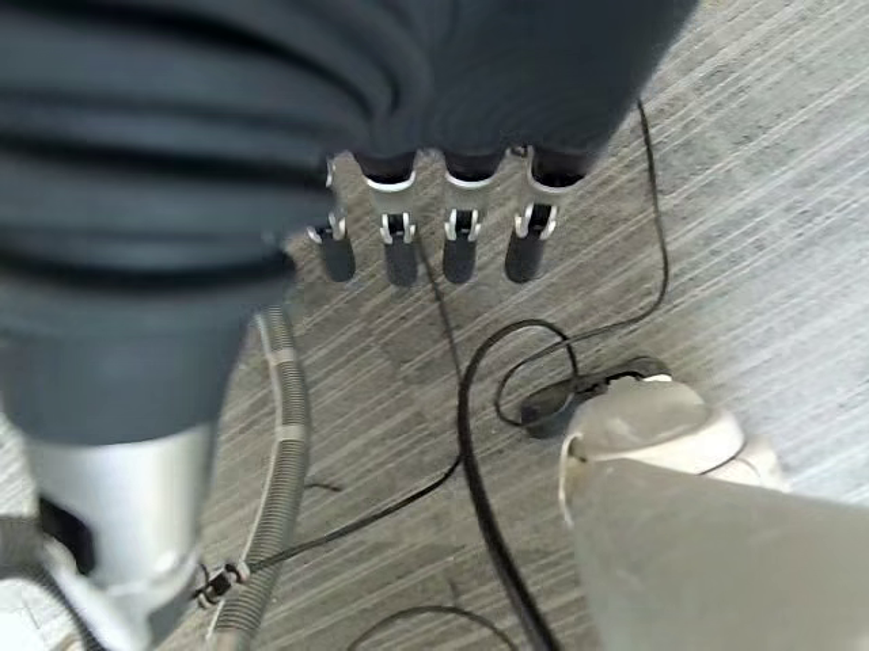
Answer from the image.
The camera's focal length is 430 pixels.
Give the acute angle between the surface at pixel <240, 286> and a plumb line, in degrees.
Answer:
38°
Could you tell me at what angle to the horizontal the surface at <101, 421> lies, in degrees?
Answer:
48°
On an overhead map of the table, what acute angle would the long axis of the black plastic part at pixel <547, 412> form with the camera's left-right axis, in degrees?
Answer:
34°
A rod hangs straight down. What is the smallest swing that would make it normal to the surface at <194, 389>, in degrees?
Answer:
68°
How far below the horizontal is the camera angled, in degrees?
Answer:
80°
